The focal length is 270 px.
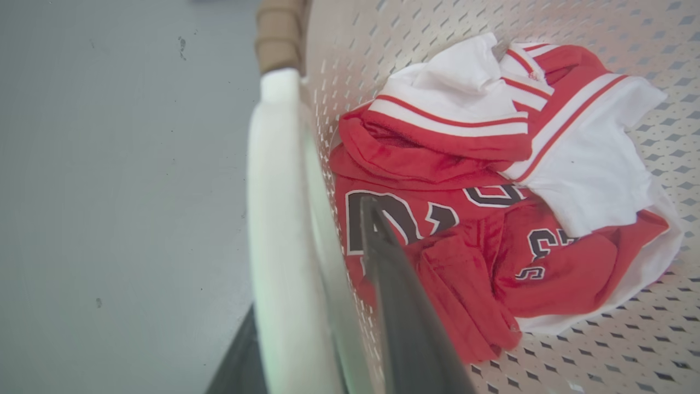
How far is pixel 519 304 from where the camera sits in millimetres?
200

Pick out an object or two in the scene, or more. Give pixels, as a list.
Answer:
- red-and-white garment (465, 230)
